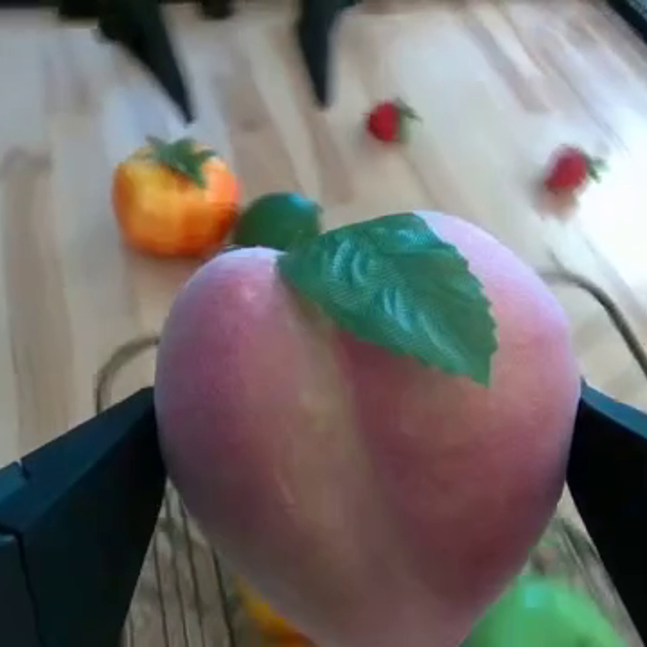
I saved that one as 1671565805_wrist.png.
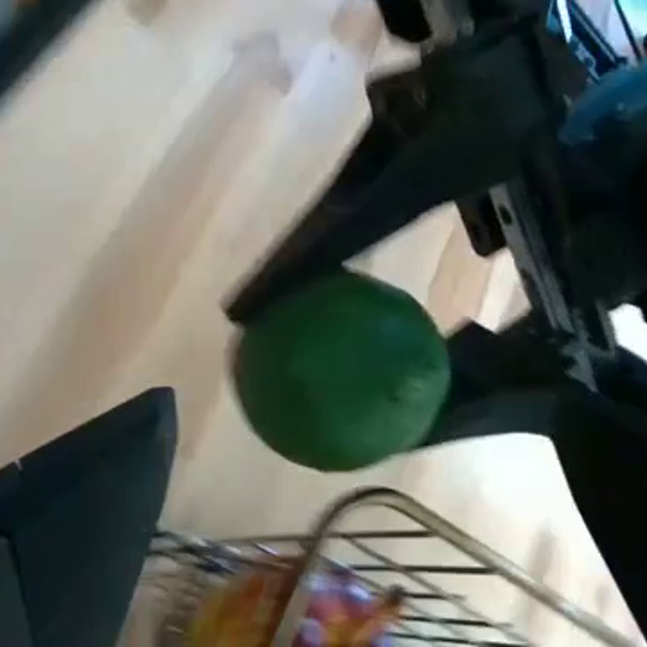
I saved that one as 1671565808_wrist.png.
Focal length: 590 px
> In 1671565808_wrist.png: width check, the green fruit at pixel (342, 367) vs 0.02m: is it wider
Yes
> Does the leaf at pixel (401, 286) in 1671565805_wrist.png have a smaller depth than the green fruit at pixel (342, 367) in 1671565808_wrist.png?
Yes
